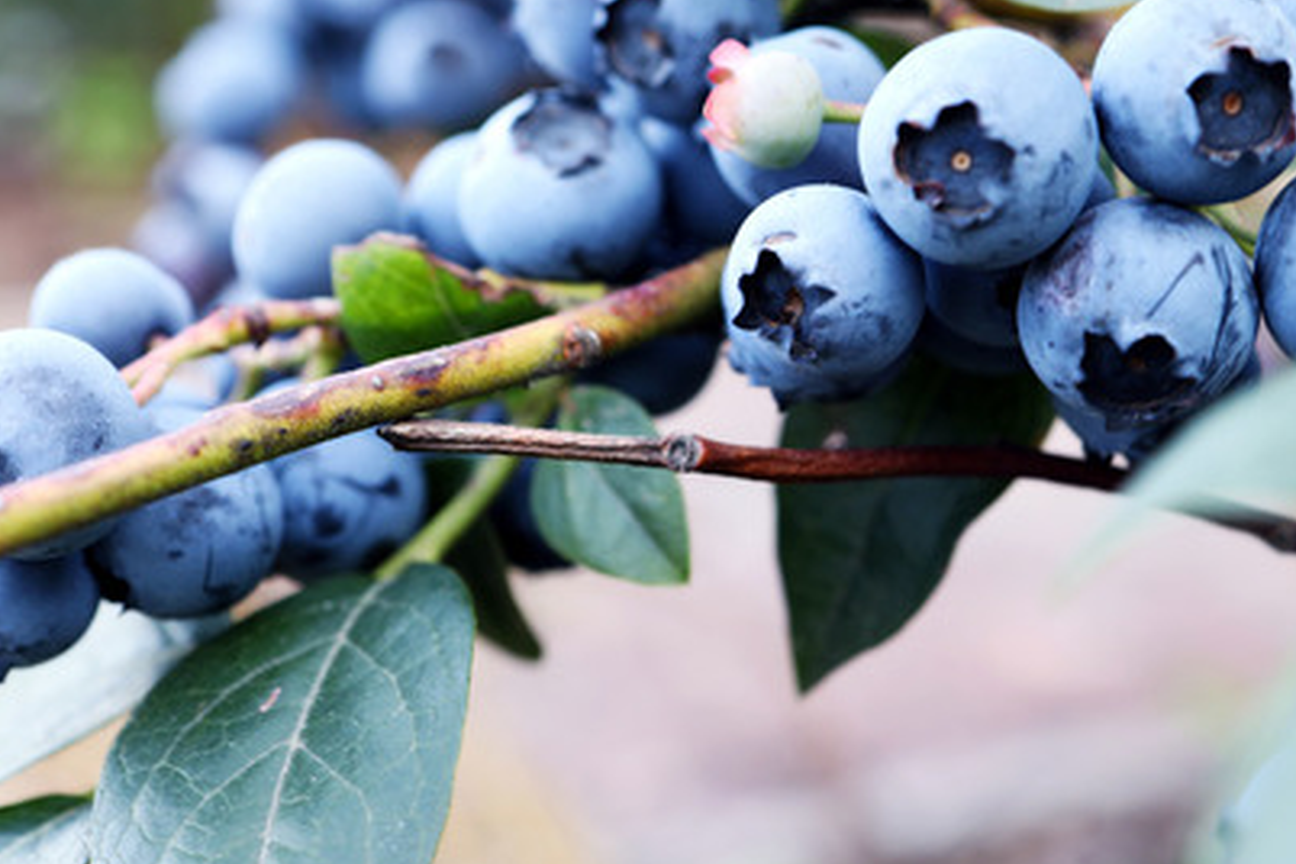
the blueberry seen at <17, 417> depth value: 14.6 cm
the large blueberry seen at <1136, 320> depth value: 14.4 cm
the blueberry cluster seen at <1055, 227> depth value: 14.7 cm
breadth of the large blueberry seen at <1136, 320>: 1.5 cm
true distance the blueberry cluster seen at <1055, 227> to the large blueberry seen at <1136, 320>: 0.8 cm
